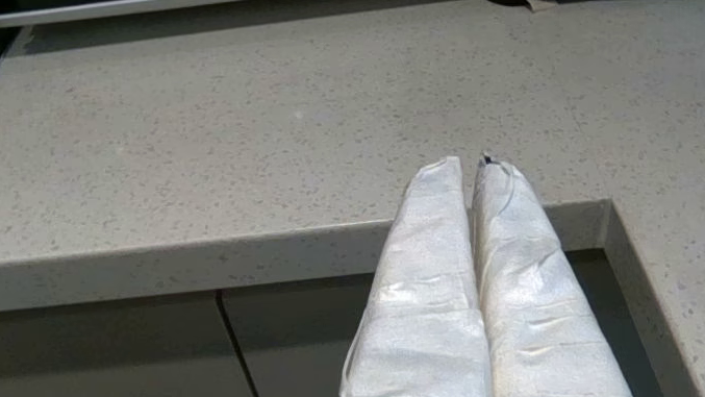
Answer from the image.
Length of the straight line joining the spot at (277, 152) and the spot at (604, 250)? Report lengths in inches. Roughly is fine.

about 8 inches

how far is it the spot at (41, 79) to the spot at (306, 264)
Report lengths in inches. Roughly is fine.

about 10 inches

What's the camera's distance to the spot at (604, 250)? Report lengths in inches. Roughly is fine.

about 14 inches

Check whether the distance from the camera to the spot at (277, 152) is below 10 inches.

nope

